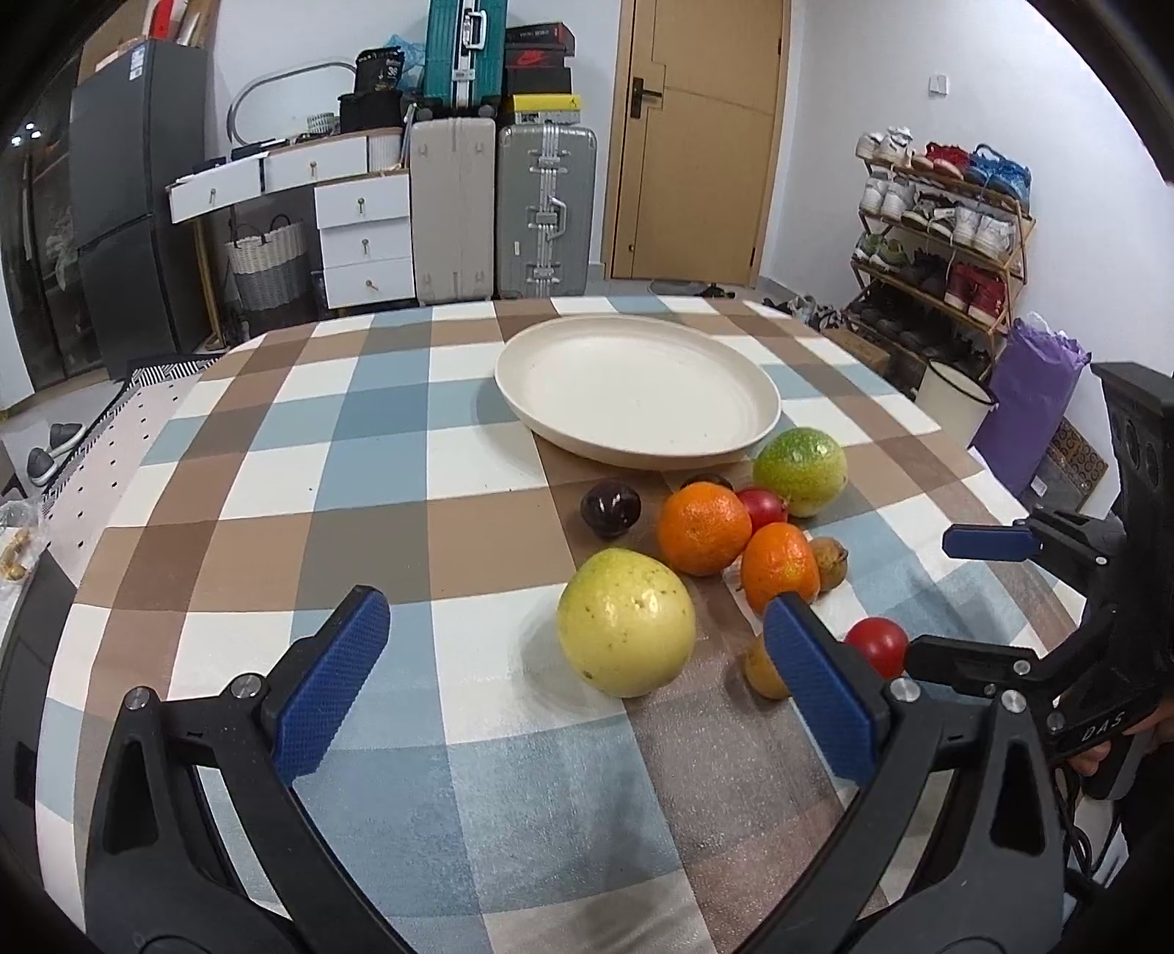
<question>Set the gripper width for the dark plum near (609, 508): how wide is it? I need it in millimeters. Format: JSON</question>
<answer>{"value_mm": 36}</answer>
<question>For the log: distance between the red tomato near (878, 637) and the cream plate near (617, 389)? I need it in millimeters. Format: JSON</question>
<answer>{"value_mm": 308}</answer>
<question>Distance of the red tomato near (878, 637) from the lens? I need it in millimeters. Format: JSON</question>
<answer>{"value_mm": 184}</answer>
